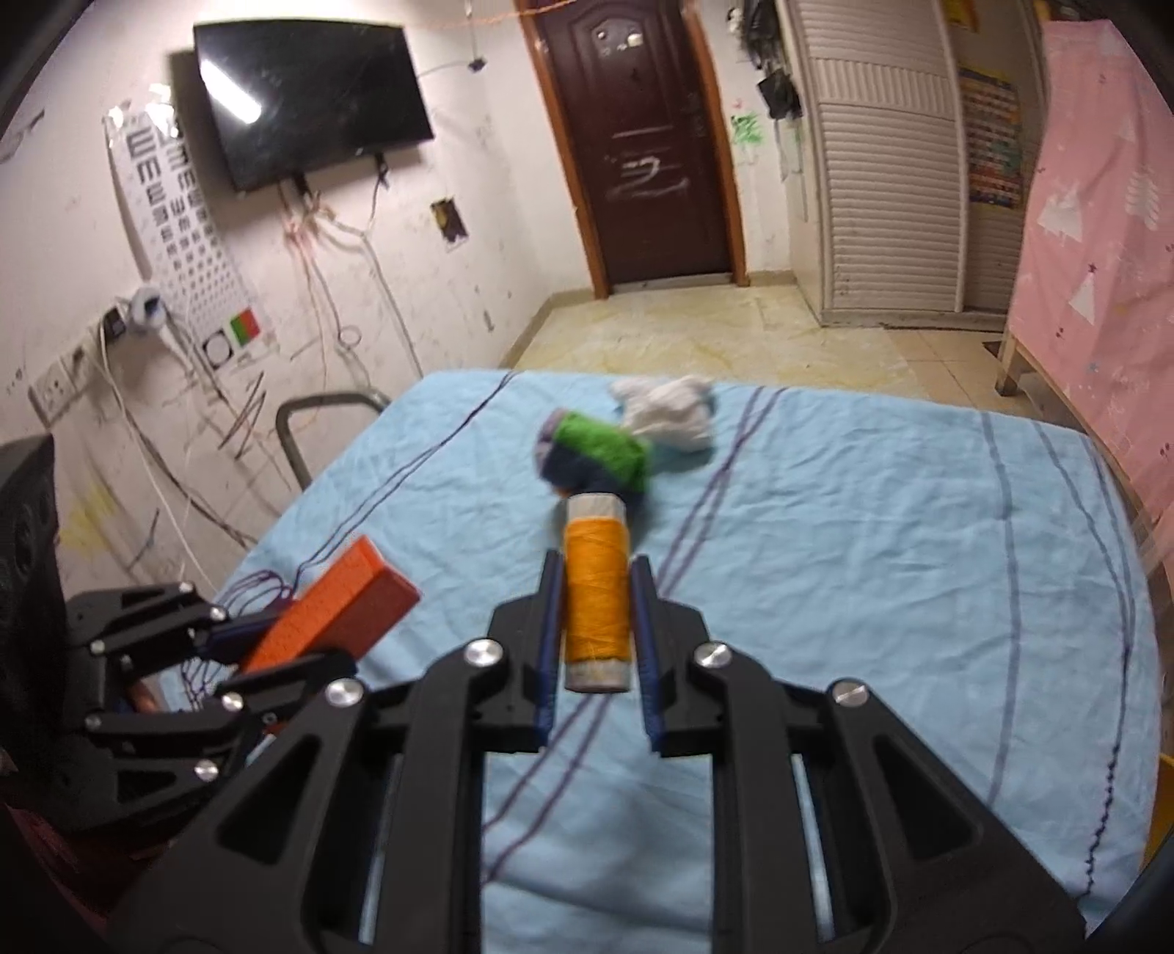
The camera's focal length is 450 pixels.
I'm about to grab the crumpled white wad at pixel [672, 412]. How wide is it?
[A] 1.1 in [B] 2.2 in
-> B
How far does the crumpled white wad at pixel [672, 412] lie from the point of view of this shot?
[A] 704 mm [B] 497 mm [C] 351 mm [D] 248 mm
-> D
